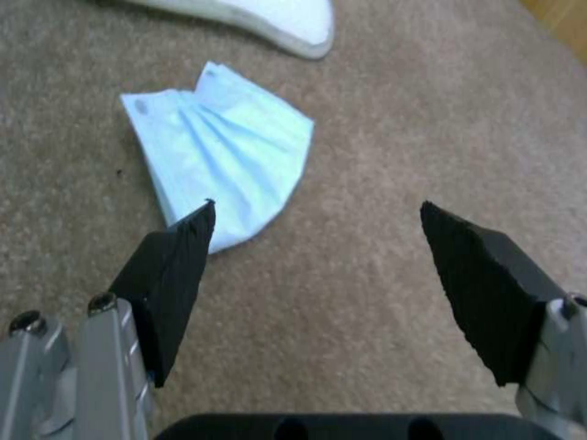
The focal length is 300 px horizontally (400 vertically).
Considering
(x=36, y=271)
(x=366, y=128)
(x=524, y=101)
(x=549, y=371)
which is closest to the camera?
(x=549, y=371)

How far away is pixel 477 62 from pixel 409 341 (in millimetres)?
378

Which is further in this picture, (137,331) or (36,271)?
(36,271)

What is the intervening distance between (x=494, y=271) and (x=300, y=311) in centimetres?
10.8

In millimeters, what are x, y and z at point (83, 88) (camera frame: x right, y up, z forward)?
(-131, 61, 183)

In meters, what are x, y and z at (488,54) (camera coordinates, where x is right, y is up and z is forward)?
(0.301, 0.192, 0.455)

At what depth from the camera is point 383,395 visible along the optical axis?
0.562 feet

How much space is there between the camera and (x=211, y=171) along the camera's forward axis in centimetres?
17.6

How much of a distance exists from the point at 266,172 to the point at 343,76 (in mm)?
141

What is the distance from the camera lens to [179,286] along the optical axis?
92 millimetres

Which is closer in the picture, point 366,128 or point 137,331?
point 137,331

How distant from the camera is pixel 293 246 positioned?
190 mm

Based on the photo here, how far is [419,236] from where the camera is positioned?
0.235 metres

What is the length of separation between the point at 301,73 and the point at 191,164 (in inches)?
5.44

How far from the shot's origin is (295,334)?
0.168 metres

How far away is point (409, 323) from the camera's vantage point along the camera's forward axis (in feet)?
0.649

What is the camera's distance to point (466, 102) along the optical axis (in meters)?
0.360

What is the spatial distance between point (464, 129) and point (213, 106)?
0.910ft

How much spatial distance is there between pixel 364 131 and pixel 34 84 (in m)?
0.233

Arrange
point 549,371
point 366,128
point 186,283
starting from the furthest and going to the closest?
point 366,128, point 186,283, point 549,371

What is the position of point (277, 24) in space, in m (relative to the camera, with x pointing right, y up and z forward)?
(-0.015, 0.126, 0.255)

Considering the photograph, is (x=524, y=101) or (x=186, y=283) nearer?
(x=186, y=283)

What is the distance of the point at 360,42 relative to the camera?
32.6cm
